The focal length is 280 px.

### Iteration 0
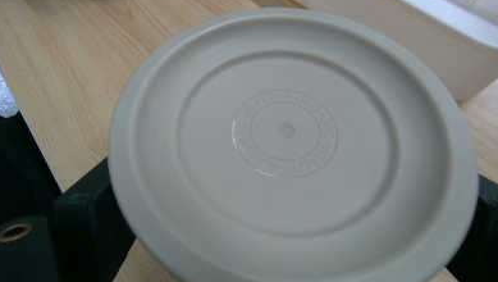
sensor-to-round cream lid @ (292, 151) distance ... 77 millimetres
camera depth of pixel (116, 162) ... 66 millimetres
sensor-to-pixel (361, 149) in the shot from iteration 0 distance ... 76 millimetres
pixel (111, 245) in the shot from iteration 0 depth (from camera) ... 71 millimetres

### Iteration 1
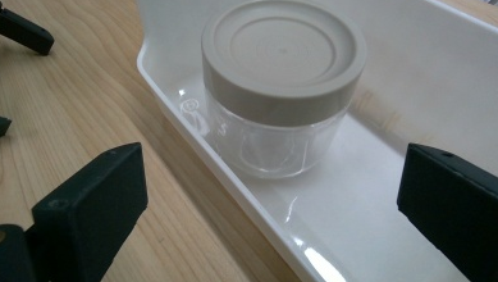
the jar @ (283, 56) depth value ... 136 millimetres

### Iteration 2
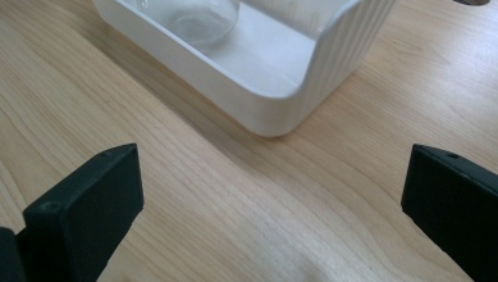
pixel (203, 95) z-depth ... 209 millimetres
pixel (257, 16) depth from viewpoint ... 265 millimetres

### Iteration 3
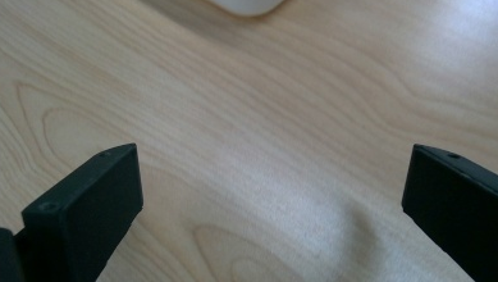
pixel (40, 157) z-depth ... 127 millimetres
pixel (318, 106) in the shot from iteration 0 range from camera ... 83 millimetres
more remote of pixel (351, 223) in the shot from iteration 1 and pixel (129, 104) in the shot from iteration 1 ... pixel (129, 104) in the shot from iteration 1
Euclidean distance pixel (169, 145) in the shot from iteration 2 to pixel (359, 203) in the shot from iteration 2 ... 124 millimetres
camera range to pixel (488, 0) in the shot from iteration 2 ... 299 millimetres
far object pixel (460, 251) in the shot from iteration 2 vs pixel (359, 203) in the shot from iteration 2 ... pixel (359, 203) in the shot from iteration 2
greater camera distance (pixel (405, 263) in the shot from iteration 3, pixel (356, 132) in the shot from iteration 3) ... pixel (356, 132) in the shot from iteration 3
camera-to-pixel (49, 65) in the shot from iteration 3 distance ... 155 millimetres
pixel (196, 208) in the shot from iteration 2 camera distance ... 160 millimetres
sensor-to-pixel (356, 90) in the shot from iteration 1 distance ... 216 millimetres
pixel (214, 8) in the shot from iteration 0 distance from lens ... 232 millimetres
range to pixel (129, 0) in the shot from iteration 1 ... 317 millimetres
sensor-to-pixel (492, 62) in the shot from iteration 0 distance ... 145 millimetres
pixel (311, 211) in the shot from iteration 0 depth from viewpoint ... 68 millimetres
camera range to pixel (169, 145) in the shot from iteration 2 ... 184 millimetres
